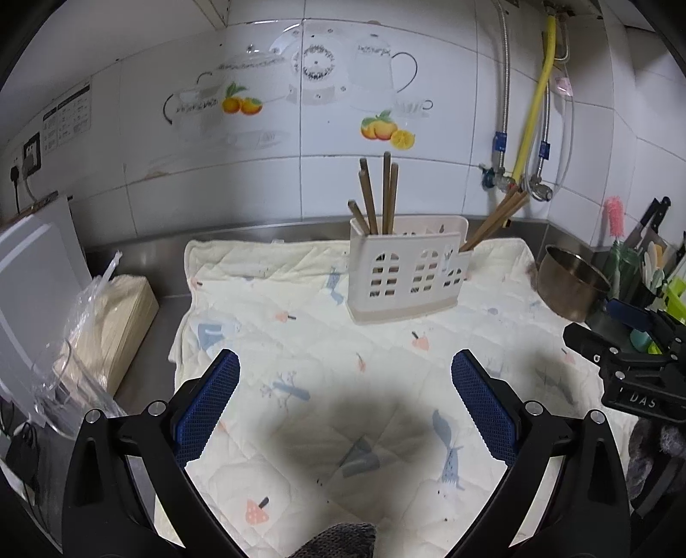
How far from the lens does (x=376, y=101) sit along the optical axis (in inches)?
14.45

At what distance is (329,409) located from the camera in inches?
10.53

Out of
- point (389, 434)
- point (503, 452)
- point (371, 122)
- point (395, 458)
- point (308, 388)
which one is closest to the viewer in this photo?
point (503, 452)

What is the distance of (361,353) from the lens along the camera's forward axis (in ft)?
1.126

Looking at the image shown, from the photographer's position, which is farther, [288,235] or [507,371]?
[288,235]

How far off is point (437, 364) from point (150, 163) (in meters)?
0.554

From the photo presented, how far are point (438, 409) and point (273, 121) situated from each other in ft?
1.524

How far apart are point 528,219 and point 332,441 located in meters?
0.658

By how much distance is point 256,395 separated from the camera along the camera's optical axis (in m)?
0.275

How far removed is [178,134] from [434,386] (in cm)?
53.1

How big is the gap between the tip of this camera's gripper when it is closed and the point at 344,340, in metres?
0.239

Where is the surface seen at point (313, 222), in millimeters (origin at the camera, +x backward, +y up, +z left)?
(-436, 92, 53)

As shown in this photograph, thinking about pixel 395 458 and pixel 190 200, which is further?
pixel 190 200

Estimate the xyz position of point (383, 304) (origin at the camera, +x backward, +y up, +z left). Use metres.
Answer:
(-0.382, -0.040, -0.056)

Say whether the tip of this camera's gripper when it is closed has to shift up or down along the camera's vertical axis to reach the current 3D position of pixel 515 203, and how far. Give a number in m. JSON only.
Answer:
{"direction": "up", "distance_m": 0.138}

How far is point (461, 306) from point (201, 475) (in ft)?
1.501

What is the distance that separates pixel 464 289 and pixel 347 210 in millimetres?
267

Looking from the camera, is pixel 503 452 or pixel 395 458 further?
pixel 395 458

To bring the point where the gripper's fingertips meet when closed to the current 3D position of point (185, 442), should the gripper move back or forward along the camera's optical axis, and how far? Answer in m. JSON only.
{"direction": "back", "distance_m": 0.072}

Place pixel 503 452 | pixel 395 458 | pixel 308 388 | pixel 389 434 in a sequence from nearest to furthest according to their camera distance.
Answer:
pixel 503 452 → pixel 395 458 → pixel 389 434 → pixel 308 388

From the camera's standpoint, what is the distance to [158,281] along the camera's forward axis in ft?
1.362

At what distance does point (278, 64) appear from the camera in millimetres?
303

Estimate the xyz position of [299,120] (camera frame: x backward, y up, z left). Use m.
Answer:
(-0.363, 0.248, 0.073)

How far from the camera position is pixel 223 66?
0.281 metres

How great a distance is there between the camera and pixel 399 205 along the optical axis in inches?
18.84

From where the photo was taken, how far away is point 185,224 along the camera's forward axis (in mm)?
406

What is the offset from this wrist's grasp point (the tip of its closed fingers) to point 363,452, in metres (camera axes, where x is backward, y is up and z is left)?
(-0.094, -0.142, -0.019)
